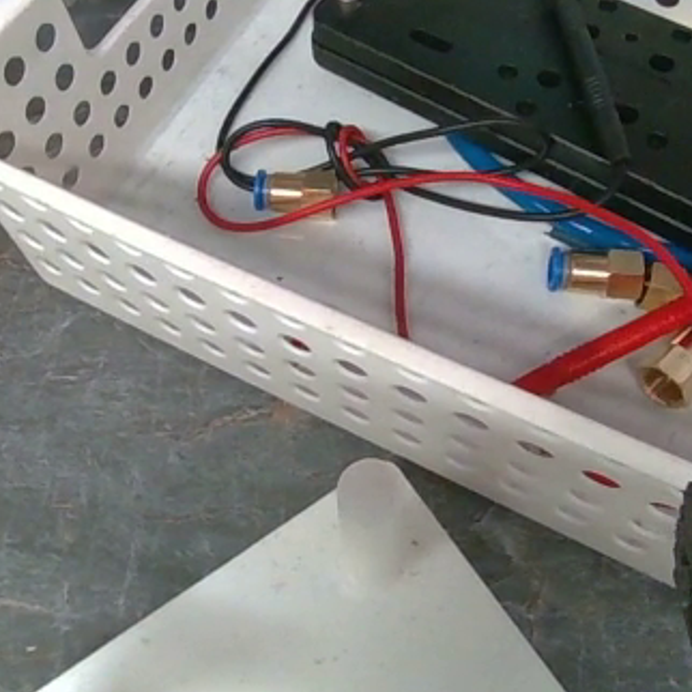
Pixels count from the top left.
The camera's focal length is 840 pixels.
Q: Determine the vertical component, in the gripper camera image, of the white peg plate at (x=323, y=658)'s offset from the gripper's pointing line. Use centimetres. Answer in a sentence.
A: The gripper's vertical error to the white peg plate at (x=323, y=658), expressed in its own frame, is 10.4cm down.
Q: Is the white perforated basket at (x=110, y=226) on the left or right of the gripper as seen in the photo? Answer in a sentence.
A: To line up with the white perforated basket at (x=110, y=226), the gripper must shift left.
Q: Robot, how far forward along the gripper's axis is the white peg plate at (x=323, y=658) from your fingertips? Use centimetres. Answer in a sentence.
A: Ignoring sideways offset, the white peg plate at (x=323, y=658) is ahead of the fingertips along the gripper's axis by 6.1cm.
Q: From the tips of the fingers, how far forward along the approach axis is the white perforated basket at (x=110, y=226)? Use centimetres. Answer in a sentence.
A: Ignoring sideways offset, the white perforated basket at (x=110, y=226) is ahead of the fingertips along the gripper's axis by 9.6cm.
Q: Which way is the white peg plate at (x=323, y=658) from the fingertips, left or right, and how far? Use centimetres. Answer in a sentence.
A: The lateral offset of the white peg plate at (x=323, y=658) from the gripper fingertips is 0.5cm to the right.
